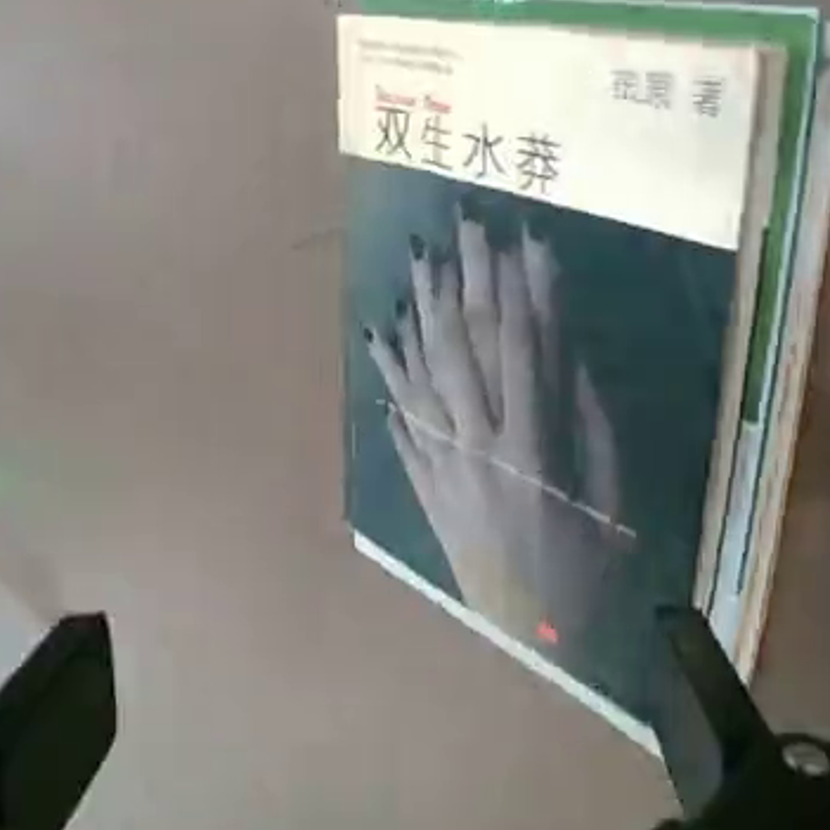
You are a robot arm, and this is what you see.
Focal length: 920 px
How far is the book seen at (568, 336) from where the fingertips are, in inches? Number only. 5.6
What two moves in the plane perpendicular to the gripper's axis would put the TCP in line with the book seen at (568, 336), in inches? 1.9 to the right; 1.0 up
